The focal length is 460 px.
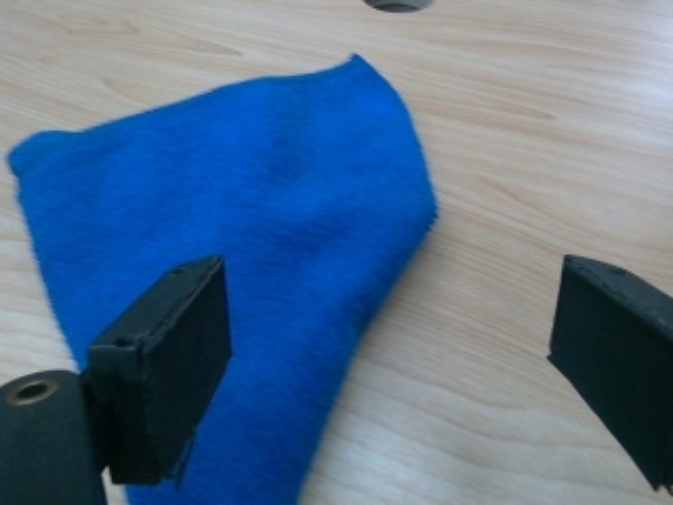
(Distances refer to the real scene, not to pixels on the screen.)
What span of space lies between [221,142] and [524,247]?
0.140 meters

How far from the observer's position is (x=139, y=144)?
0.214 meters

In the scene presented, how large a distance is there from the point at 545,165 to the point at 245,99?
0.148 metres

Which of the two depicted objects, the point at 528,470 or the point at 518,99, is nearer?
the point at 528,470

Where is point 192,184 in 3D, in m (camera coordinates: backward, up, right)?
(-0.200, 0.030, -0.062)

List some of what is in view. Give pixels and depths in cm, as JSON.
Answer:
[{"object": "blue cloth", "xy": [255, 243], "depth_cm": 17.5}]

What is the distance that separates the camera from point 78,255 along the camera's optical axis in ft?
0.592

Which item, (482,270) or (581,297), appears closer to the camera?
(581,297)

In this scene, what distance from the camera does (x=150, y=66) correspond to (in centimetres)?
26.1

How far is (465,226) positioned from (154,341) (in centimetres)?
14.5

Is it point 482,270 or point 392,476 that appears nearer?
point 392,476

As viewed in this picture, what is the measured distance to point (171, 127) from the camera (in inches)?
8.66

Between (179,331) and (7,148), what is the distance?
20.7 cm

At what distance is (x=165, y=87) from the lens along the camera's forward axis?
24.9cm

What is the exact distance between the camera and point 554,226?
0.608 feet

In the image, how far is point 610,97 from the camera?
0.235 meters

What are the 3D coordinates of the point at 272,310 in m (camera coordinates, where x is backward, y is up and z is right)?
(-0.158, -0.020, -0.022)

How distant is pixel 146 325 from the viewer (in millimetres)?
71
